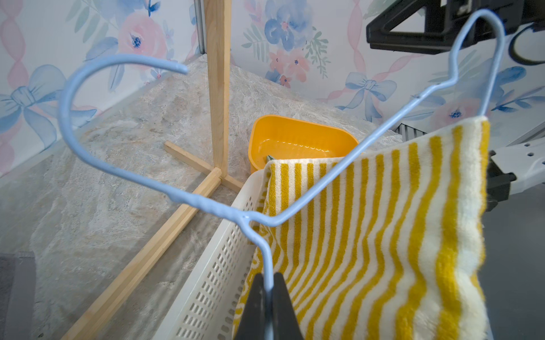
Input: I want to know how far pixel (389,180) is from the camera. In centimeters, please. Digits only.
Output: 15.2
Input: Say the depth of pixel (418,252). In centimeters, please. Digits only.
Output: 11.6
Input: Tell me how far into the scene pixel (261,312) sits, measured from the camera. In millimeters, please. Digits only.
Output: 71
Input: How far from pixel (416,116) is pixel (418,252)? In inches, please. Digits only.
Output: 26.2
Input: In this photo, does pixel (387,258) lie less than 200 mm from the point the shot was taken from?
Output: Yep
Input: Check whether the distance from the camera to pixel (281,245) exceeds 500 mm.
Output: Nope
